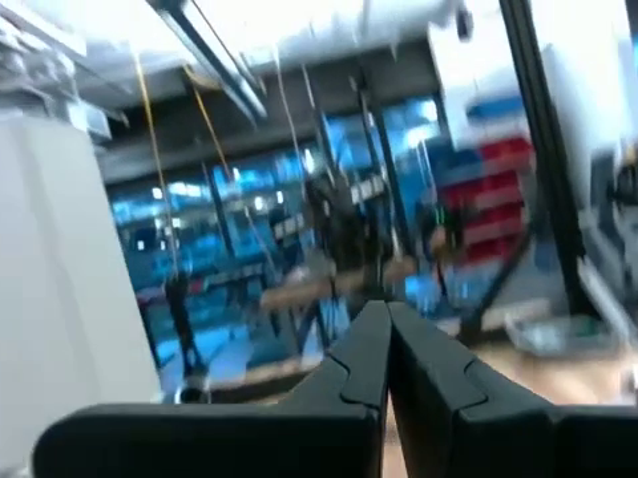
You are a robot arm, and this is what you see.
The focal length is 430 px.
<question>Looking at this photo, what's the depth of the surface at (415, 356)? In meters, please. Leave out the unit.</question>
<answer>0.07</answer>
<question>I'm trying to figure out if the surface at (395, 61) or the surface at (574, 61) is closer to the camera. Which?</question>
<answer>surface at (574, 61)</answer>
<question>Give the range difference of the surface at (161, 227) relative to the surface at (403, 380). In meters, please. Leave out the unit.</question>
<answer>4.38</answer>
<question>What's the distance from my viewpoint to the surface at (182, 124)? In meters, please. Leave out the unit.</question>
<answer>4.40</answer>
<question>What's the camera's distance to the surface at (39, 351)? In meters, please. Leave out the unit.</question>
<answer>0.31</answer>
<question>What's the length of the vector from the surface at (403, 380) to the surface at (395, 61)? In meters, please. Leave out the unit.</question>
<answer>4.31</answer>
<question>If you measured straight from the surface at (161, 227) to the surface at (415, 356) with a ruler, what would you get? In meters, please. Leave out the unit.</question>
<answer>4.67</answer>
